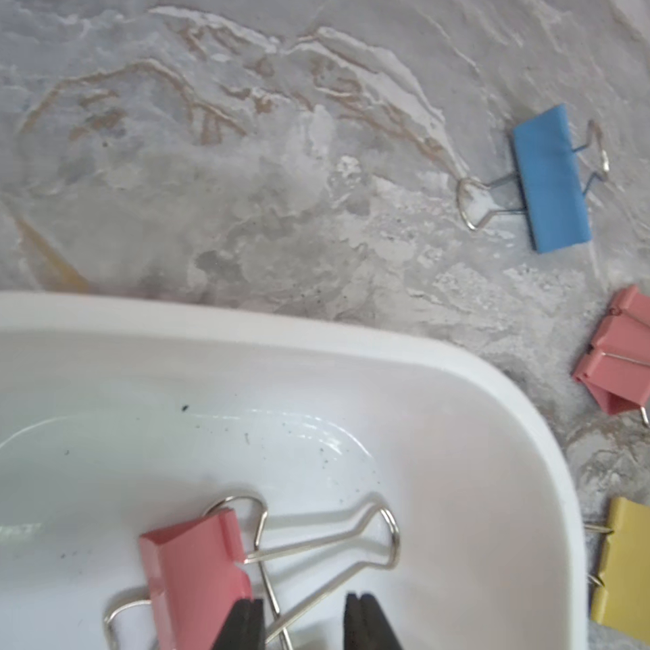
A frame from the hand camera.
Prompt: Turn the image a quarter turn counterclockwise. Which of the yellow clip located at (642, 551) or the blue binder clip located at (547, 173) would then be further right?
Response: the yellow clip

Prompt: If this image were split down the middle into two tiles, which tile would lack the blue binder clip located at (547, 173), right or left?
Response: left

